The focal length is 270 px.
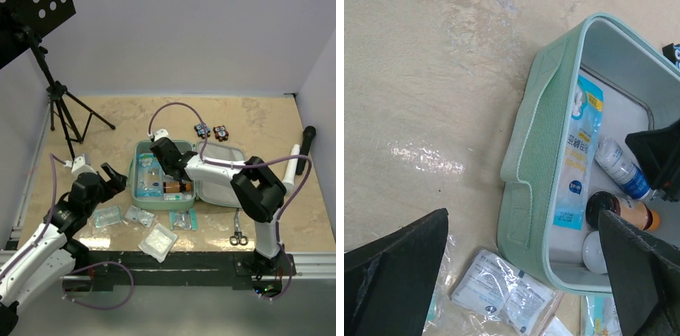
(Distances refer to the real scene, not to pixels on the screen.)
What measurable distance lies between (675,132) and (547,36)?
0.596 feet

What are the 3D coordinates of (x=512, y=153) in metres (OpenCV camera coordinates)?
(0.001, -0.013, 0.233)

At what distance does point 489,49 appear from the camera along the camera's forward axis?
280mm

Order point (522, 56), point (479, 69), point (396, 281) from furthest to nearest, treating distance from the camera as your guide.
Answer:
point (522, 56) → point (479, 69) → point (396, 281)

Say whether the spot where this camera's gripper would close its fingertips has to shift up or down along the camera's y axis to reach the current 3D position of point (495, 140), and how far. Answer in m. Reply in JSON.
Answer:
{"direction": "up", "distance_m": 0.053}

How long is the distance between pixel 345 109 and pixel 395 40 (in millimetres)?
71

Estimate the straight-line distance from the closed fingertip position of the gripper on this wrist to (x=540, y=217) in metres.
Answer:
0.07

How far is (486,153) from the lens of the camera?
272mm

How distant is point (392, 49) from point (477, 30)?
85 millimetres

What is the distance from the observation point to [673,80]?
30.8 cm

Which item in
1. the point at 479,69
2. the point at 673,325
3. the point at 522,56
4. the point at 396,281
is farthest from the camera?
the point at 522,56

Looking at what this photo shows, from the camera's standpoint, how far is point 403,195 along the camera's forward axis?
23.4 cm

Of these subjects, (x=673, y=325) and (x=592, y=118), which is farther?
(x=592, y=118)

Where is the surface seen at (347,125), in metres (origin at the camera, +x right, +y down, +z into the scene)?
(-0.125, -0.032, 0.218)

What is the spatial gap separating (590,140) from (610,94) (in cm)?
8.4

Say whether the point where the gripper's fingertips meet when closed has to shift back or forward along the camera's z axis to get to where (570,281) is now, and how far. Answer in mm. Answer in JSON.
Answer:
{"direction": "forward", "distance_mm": 77}

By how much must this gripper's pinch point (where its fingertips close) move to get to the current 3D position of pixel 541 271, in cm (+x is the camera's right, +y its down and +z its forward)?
(1.7, 5.4, 5.9)

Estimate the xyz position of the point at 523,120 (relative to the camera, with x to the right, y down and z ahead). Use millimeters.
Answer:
(10, -41, 237)

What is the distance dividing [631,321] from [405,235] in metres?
0.09

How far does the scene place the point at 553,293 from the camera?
289 mm

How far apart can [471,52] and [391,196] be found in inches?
6.02

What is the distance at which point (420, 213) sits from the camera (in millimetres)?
238

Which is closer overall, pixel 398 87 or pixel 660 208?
pixel 398 87

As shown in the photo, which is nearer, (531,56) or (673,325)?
(673,325)

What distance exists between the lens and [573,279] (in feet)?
0.77

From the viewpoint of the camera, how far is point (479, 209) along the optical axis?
0.866ft

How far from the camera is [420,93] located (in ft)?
0.81
